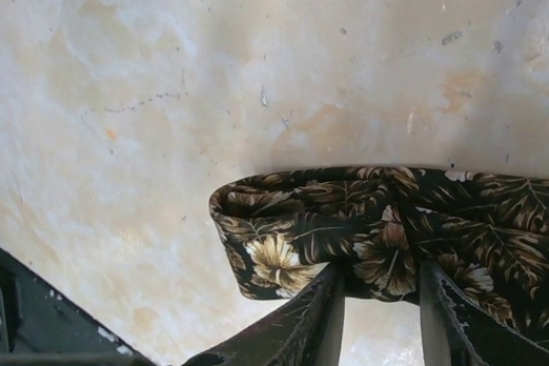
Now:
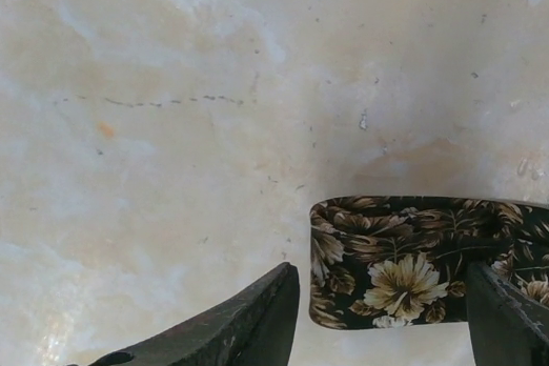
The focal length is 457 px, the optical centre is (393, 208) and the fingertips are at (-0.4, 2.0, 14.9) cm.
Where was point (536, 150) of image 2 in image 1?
[423, 103]
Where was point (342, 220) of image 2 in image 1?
[233, 200]
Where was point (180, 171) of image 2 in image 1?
[157, 161]
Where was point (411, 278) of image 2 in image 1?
[276, 258]
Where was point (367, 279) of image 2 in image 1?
[248, 256]
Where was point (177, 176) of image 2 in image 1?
[156, 165]
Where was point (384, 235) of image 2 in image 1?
[266, 212]
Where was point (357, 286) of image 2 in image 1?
[245, 262]
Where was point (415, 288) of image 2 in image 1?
[284, 266]
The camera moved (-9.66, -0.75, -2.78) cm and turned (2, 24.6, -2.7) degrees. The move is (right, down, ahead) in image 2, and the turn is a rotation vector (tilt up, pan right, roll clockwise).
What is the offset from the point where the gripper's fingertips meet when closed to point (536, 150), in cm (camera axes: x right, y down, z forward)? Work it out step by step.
Same point in image 1: (423, 103)
Lens distortion: small
Without the rotation = (423, 103) rotated by (-2, -24.6, 2.7) degrees = (225, 110)
Parallax in x = 225 − 536 = -311 px
Pixels from centre = 225 − 393 = -168 px
Depth = (focal length × move right − pixels from centre × move ahead) ÷ parallax = (457 × (-9.66) − (-168) × (-2.78)) ÷ (-311) = (-4414.62 − 467.04) ÷ (-311) = -4881.66 ÷ (-311) = 15.7 cm
Right of the camera = (x − centre x) × depth ÷ focal length = (536 − 393) × 15.7 ÷ 457 = 4.9 cm
Down from the camera = (y − centre y) × depth ÷ focal length = (150 − 208) × 15.7 ÷ 457 = -2.0 cm
From the fingertips = (right, down, depth) − fingertips = (4.9, -2.0, 15.7) − (-0.4, 2.0, 14.9) = (5.3, -4.0, 0.8) cm
Between the fingers? no
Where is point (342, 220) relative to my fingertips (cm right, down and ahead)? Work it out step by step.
Same point in image 1: (233, 200)
Lens distortion: small
Without the rotation = (233, 200) rotated by (-2, -24.6, 2.7) degrees = (-46, 201)
Parallax in x = -46 − 342 = -388 px
Pixels from centre = -46 − 393 = -439 px
Depth = (focal length × move right − pixels from centre × move ahead) ÷ parallax = (457 × (-9.66) − (-439) × (-2.78)) ÷ (-388) = (-4414.62 − 1220.42) ÷ (-388) = -5635.04 ÷ (-388) = 14.5 cm
Right of the camera = (x − centre x) × depth ÷ focal length = (342 − 393) × 14.5 ÷ 457 = -1.6 cm
Down from the camera = (y − centre y) × depth ÷ focal length = (220 − 208) × 14.5 ÷ 457 = 0.4 cm
From the fingertips = (right, down, depth) − fingertips = (-1.6, 0.4, 14.5) − (-0.4, 2.0, 14.9) = (-1.2, -1.6, -0.4) cm
Between the fingers? maybe
